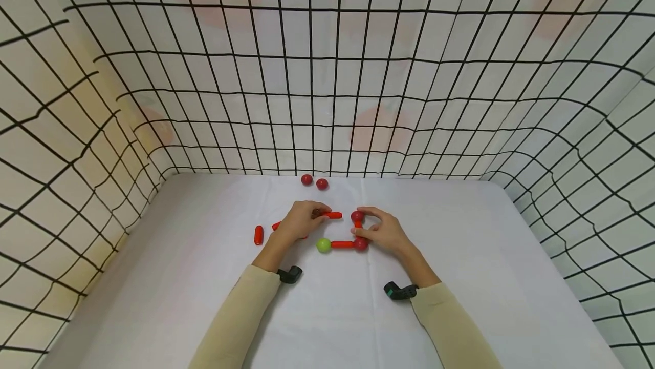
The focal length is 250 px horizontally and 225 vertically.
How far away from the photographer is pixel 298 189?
0.71 meters

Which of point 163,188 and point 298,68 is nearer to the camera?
point 298,68

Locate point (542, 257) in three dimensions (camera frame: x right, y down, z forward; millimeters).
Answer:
(521, 189, 583)

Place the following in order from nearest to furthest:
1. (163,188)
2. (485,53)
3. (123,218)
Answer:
(485,53) < (123,218) < (163,188)

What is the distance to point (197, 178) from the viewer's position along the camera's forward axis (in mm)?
736

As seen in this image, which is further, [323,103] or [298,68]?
[323,103]

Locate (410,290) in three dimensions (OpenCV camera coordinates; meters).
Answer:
(0.172, 0.226, 0.481)

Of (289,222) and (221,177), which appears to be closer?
(289,222)

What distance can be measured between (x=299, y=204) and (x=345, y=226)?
0.15 m

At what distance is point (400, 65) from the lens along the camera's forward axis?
0.51 metres

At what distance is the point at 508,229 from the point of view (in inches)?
25.12

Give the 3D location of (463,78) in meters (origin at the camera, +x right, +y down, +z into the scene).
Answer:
(0.293, -0.246, 0.511)

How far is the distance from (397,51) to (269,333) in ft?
2.10

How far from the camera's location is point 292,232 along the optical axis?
51.4cm

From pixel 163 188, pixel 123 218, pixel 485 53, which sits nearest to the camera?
pixel 485 53

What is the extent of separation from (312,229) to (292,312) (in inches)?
7.41

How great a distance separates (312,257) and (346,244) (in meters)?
0.09

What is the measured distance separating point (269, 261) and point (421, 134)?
484 mm

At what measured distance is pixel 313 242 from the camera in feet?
1.95

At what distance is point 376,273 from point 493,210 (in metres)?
0.40

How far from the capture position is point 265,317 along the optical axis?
0.47 metres

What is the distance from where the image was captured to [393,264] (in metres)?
0.56

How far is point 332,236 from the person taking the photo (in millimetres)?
610
